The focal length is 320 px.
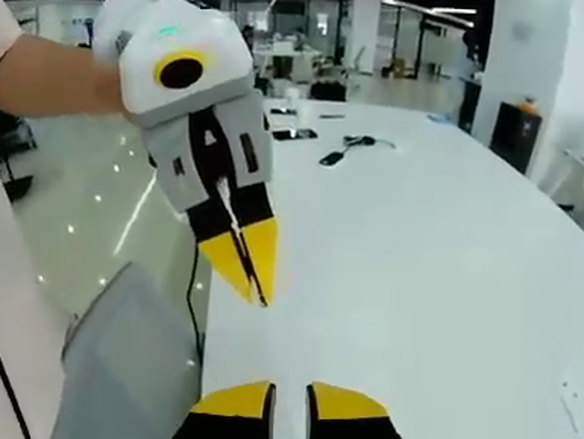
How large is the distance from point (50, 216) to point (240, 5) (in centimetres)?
551.0

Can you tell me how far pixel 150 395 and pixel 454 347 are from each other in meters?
0.449

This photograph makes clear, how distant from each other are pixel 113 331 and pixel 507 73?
10.973 feet

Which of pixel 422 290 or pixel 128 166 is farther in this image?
pixel 128 166

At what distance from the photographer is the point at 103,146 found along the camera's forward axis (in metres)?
3.195

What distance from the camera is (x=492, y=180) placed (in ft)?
3.287

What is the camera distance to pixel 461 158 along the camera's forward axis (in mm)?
1134

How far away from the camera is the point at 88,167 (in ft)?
8.980

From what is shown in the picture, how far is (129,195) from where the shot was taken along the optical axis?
2.384m

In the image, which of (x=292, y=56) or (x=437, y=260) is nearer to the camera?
(x=437, y=260)

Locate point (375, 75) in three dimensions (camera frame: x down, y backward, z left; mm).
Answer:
(-2796, -5621, -1615)

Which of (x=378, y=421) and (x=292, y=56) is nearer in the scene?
(x=378, y=421)

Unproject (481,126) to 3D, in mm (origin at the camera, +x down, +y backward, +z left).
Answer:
(-953, -2757, -1925)

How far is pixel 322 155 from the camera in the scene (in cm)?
101.3

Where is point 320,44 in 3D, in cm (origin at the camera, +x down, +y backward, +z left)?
(-340.9, -558.4, -57.0)

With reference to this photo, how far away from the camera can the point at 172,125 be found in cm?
18.5

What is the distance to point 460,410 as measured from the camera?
34.6 centimetres

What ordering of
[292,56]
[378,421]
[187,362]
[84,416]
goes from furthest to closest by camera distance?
[292,56] → [187,362] → [84,416] → [378,421]

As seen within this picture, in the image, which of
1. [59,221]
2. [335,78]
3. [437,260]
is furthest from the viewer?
[335,78]

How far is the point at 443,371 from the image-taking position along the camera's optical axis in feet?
1.328

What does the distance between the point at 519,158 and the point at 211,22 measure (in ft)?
9.341

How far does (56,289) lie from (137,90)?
193.4 centimetres

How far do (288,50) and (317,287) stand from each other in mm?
5158
